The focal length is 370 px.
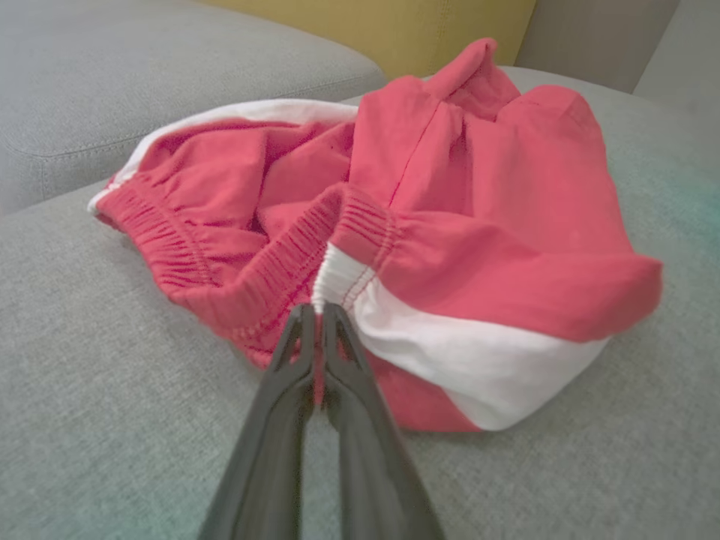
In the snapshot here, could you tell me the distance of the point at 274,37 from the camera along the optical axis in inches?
22.75

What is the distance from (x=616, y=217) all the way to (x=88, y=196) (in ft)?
0.966

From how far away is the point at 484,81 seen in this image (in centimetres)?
26.6

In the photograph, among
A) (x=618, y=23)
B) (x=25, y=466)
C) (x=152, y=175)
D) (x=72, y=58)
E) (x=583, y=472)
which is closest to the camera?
(x=25, y=466)

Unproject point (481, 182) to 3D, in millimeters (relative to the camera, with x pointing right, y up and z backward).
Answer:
(57, 42, -184)

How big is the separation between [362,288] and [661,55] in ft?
3.600

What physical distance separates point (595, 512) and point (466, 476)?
0.124ft

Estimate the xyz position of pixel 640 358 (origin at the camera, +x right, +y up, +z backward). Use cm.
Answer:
(10.7, -3.4, -14.9)

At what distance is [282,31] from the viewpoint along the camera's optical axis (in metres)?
0.635

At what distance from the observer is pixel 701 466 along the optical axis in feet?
0.401

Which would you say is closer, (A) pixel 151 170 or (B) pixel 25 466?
(B) pixel 25 466

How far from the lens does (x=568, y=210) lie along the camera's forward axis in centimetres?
19.5

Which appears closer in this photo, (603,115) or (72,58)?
(603,115)

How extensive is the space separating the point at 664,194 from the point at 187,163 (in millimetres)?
287

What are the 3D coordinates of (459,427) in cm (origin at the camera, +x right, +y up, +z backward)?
(3.0, -4.8, -11.2)

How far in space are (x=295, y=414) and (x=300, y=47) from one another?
62.2cm

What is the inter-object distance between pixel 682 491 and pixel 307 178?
17.5 cm

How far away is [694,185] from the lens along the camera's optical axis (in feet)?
0.894

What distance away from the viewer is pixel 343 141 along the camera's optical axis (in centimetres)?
19.8

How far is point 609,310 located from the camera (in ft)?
0.339

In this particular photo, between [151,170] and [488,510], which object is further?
[151,170]

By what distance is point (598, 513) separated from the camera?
10.7 cm

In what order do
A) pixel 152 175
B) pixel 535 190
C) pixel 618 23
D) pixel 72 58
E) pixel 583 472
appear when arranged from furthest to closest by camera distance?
pixel 618 23, pixel 72 58, pixel 535 190, pixel 152 175, pixel 583 472
